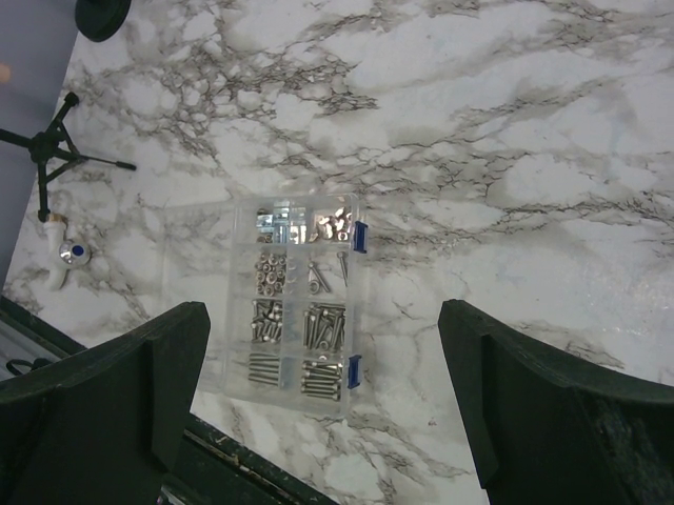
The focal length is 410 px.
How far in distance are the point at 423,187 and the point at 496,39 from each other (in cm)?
14.9

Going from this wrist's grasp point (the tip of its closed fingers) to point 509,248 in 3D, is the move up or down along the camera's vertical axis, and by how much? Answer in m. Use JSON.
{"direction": "up", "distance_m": 0.025}

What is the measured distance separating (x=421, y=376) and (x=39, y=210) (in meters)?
0.59

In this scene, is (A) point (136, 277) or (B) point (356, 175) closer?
(B) point (356, 175)

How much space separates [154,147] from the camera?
0.55m

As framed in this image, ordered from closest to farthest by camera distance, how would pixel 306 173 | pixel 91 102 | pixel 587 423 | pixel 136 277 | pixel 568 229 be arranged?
pixel 587 423
pixel 568 229
pixel 306 173
pixel 136 277
pixel 91 102

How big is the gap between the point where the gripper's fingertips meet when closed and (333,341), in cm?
25.7

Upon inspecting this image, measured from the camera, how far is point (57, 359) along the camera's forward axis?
1.903 feet

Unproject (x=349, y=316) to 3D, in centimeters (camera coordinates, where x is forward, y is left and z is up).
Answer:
(37.8, -0.8, -5.6)

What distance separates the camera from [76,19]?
2.077 ft

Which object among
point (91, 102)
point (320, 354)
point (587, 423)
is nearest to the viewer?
point (587, 423)

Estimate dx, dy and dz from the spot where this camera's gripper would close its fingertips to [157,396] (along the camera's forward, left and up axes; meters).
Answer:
(-0.042, 0.041, -0.017)

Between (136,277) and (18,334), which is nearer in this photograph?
(136,277)

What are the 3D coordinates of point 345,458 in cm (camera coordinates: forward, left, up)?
(38.7, -0.6, -19.1)

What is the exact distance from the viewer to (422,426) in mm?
361

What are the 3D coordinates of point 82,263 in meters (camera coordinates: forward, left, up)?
(0.572, 0.359, -0.012)

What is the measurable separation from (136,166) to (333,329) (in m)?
0.36

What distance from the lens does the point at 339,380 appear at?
0.39m

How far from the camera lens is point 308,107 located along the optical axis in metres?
0.45

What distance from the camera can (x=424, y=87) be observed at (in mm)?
396

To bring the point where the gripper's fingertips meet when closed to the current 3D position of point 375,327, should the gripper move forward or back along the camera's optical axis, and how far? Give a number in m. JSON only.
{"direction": "forward", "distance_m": 0.240}

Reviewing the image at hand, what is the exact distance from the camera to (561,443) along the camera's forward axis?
69mm

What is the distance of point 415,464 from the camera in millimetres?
359

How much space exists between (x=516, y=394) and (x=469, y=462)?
0.30 meters

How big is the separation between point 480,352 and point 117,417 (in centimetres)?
8.7

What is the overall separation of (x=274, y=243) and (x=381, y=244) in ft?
0.39

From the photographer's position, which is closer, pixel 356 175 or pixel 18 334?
pixel 356 175
